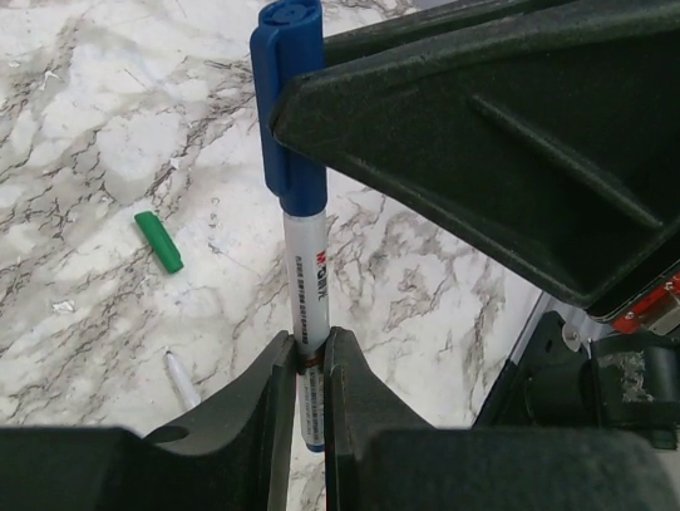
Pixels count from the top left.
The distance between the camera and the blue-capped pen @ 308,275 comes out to 12.0 cm.
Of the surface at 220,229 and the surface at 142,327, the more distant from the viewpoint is the surface at 220,229.
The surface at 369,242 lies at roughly 41.1 cm from the camera.
